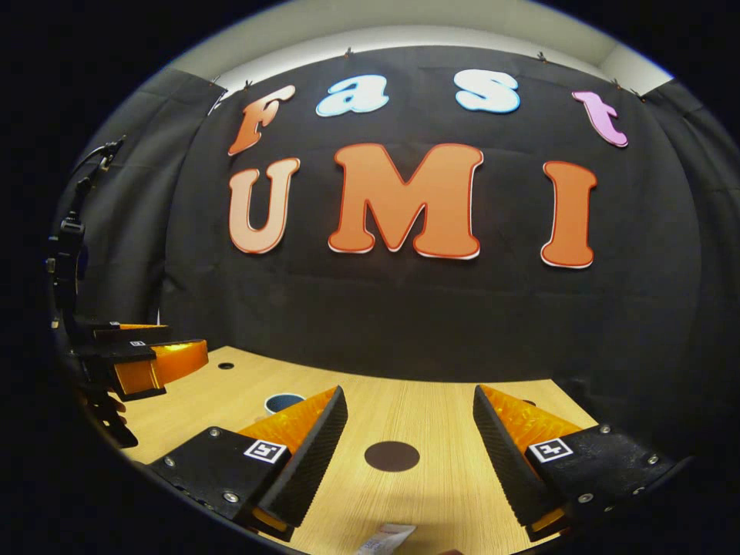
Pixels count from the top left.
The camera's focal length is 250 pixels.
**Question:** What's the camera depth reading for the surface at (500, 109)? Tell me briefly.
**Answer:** It's roughly 45.7 centimeters from the lens.

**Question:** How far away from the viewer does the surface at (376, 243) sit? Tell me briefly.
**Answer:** Close to 59.7 centimeters.

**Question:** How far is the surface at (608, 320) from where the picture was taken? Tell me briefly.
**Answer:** 41.3 centimeters or so.

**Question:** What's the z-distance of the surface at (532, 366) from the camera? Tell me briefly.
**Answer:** It's about 51.7 centimeters away.

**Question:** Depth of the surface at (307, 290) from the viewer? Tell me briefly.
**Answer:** Roughly 68.1 centimeters.

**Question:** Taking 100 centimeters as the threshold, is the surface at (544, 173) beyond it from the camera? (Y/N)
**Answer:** N

